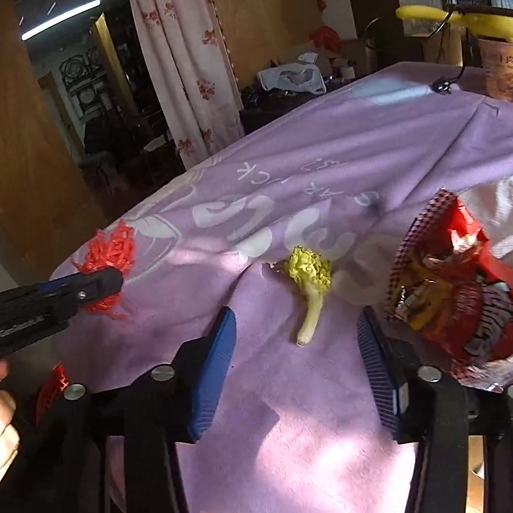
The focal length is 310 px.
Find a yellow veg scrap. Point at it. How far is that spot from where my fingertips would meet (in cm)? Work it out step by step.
Where the fingertips would meet: at (300, 321), depth ≈ 12.9 cm
Yellow veg scrap: at (309, 281), depth ≈ 21.0 cm
Forward = object depth - fingertip depth = 21.0 - 12.9 = 8.1 cm
Right of the fingertips ≈ 0.7 cm
Down from the fingertips ≈ -0.6 cm
Distance = sqrt(forward^2 + right^2 + down^2) = sqrt(8.1^2 + 0.7^2 + (-0.6)^2) = 8.2 cm
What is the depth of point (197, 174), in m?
0.39
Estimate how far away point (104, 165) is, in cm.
320.8
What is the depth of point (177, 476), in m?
0.05
